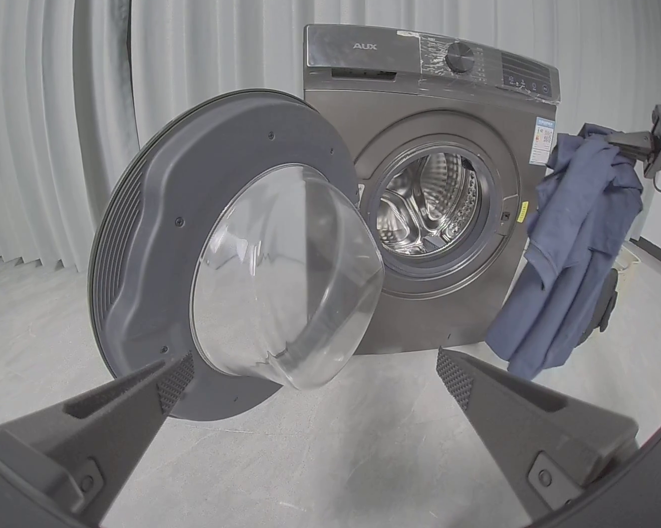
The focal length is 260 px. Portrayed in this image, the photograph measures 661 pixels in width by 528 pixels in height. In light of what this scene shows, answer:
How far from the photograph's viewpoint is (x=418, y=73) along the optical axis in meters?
0.39

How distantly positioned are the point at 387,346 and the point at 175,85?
1.18 metres

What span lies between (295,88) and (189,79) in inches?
16.13

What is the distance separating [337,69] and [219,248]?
0.39 meters

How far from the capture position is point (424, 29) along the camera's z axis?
2.418ft

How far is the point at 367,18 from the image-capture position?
0.73 m

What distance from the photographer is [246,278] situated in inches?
9.17

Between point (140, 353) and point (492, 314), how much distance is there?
870mm

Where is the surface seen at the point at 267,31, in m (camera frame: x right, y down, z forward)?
(-0.219, -0.833, 0.692)

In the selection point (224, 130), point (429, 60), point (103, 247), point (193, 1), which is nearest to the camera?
point (103, 247)

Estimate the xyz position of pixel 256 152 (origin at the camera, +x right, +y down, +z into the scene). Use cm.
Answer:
(-7.1, -10.8, 23.1)

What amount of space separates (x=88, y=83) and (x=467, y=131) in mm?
1298

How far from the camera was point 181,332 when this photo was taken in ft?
0.73

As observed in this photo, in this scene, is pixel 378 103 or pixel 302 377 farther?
pixel 378 103

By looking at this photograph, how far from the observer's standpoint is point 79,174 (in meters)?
0.70

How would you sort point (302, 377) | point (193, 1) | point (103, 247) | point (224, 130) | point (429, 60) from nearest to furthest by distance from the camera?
1. point (103, 247)
2. point (224, 130)
3. point (302, 377)
4. point (429, 60)
5. point (193, 1)

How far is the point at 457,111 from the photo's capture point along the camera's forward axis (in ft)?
1.44

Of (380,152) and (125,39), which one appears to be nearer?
(380,152)

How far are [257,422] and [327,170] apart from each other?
24.13 inches

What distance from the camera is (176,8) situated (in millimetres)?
560

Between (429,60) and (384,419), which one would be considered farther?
(384,419)

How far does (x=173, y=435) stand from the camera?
52.3 centimetres

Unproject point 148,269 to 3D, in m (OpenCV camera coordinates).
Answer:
(-0.139, 0.008, 0.173)
